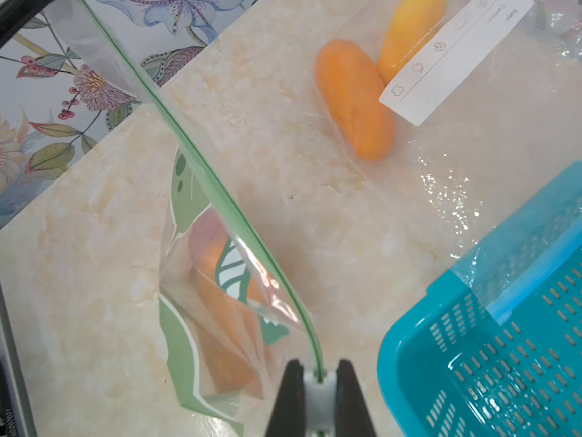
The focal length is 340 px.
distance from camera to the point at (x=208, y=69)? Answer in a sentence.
The point at (x=208, y=69) is at a depth of 53.2cm.
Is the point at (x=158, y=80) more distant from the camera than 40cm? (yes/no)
yes
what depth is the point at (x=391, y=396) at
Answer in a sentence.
The distance from the camera to the point at (x=391, y=396) is 21.4cm.
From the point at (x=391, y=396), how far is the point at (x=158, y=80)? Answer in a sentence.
Measured in 3D, the distance from the point at (x=391, y=396) to the point at (x=158, y=80) is 57.8cm.
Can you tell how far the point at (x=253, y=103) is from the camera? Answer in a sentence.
In camera coordinates, the point at (x=253, y=103) has a depth of 47.8cm.
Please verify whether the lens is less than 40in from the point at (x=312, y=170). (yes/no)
yes
